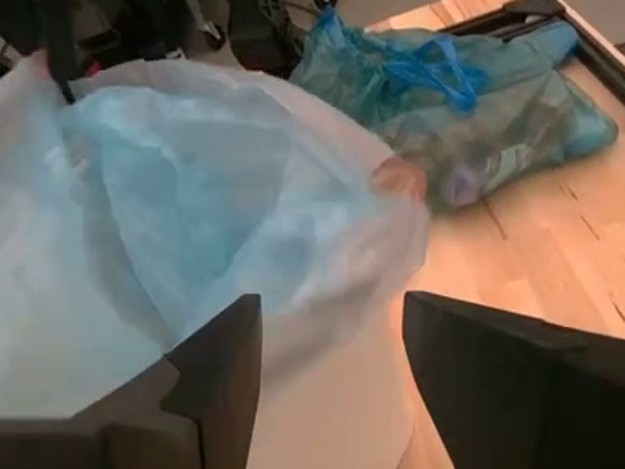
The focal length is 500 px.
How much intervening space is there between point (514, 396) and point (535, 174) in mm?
535

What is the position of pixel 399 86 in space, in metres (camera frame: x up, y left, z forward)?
(0.165, -0.096, 0.553)

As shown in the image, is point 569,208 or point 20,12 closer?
point 20,12

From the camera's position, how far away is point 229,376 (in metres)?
0.076

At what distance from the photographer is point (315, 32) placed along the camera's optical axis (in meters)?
0.534

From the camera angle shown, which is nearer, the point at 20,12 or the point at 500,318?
the point at 500,318

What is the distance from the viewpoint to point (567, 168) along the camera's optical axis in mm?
541

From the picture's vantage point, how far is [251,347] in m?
0.090

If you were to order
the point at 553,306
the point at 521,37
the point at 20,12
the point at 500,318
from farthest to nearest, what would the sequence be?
the point at 521,37 → the point at 553,306 → the point at 20,12 → the point at 500,318

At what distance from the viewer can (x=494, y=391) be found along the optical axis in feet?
0.219

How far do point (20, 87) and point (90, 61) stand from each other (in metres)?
2.631

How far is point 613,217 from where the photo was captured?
490 mm

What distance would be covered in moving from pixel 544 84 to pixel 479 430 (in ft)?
1.674

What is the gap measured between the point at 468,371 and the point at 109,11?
2.933 meters

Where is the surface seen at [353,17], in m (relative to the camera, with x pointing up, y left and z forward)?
(1.024, -0.192, 2.325)

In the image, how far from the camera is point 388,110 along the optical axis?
1.787 ft

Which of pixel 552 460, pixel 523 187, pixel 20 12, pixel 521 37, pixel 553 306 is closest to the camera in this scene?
pixel 552 460

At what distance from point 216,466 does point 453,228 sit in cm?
49.1

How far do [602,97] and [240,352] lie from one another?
25.05 inches

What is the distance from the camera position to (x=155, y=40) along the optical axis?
8.536ft

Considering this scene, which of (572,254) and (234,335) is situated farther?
(572,254)

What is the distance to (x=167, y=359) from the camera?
0.075 meters

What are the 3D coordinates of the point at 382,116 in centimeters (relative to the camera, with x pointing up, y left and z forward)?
(12.8, -7.6, 54.3)
